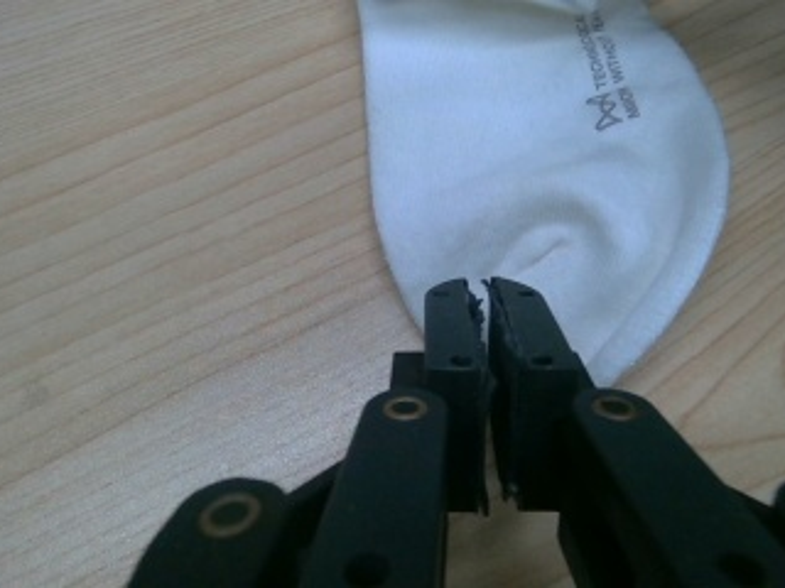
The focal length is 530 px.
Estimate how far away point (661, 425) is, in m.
0.066
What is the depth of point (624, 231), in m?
0.119
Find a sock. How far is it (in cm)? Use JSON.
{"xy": [545, 135], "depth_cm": 13.0}
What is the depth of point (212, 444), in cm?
10.9
